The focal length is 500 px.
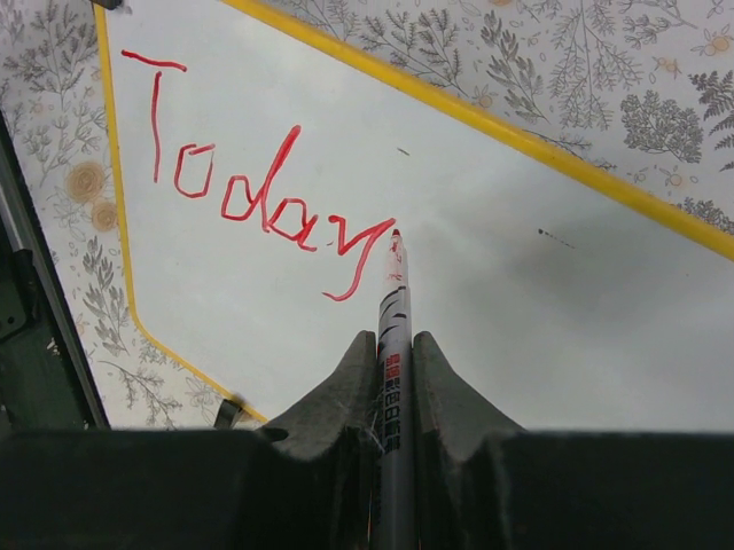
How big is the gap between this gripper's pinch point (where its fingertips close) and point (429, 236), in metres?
0.081

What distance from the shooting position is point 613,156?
385mm

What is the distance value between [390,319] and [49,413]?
16.39 inches

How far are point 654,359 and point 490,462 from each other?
7.35 inches

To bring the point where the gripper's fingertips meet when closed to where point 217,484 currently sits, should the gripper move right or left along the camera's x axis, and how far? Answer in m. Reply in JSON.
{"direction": "left", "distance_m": 0.018}

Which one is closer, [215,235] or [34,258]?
[215,235]

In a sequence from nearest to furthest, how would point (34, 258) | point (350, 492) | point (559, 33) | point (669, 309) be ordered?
point (350, 492) < point (669, 309) < point (559, 33) < point (34, 258)

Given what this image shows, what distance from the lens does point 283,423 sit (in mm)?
81

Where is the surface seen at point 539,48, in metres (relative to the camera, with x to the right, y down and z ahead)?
(0.146, -0.191, 0.410)

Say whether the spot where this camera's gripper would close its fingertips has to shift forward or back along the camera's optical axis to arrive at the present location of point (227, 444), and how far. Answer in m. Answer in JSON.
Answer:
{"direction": "back", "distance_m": 0.115}

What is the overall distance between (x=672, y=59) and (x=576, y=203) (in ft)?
1.019

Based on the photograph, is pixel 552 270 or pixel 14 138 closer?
pixel 552 270

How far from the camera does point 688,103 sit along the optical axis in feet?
1.245

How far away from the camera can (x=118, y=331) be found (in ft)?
1.449

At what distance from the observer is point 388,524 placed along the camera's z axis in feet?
0.291

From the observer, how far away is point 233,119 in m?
0.243

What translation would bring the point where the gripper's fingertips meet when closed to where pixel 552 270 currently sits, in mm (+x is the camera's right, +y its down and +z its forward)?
(66, -22, 46)

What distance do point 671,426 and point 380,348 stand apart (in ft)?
0.476

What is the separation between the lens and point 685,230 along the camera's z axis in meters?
0.162

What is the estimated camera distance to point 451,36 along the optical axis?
42.7 cm

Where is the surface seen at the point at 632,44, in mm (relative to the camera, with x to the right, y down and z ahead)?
(220, -191, 396)

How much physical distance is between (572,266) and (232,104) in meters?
0.171

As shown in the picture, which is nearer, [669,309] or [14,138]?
[669,309]

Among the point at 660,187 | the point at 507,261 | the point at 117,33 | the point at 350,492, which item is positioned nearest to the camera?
the point at 350,492

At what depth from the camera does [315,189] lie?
240 millimetres

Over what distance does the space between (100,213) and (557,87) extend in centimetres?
41.6

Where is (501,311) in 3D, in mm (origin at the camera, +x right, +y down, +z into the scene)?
(60, 16, 217)
